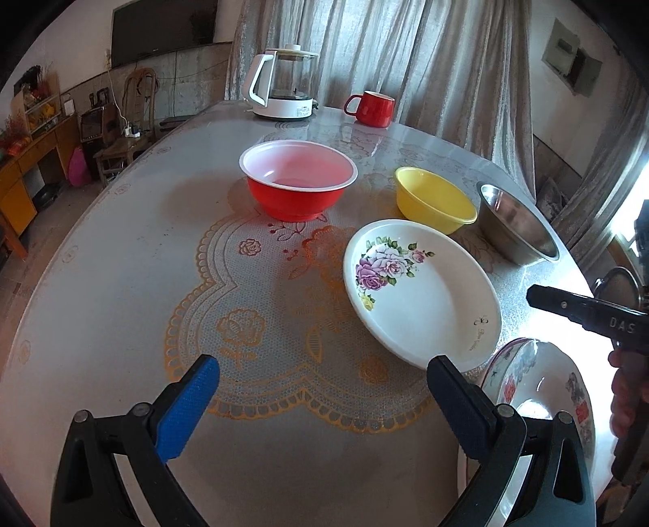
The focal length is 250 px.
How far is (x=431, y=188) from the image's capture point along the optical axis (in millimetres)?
320

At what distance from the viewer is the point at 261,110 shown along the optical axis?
0.433 m

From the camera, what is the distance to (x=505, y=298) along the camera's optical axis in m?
0.246

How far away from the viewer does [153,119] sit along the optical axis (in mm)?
1328

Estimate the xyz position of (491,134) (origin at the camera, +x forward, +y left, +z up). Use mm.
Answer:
(1186, -1147, 1017)

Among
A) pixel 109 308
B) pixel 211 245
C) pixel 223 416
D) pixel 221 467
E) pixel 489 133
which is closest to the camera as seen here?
pixel 221 467

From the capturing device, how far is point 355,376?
0.530 ft

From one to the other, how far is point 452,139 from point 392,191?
63.48 inches

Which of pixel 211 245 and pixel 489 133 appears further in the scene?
pixel 489 133

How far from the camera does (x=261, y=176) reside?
0.825ft

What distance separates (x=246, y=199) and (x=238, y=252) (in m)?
0.084

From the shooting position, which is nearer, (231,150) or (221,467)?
(221,467)

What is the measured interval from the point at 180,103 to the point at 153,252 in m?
2.073

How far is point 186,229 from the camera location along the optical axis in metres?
0.219

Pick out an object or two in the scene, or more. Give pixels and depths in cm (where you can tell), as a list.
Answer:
- floral plate [422, 292]: 21.3 cm
- table [102, 284]

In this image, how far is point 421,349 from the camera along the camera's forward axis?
17.9cm

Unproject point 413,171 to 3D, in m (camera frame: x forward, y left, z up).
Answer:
(0.306, -0.126, 0.155)

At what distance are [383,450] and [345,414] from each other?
0.036 meters
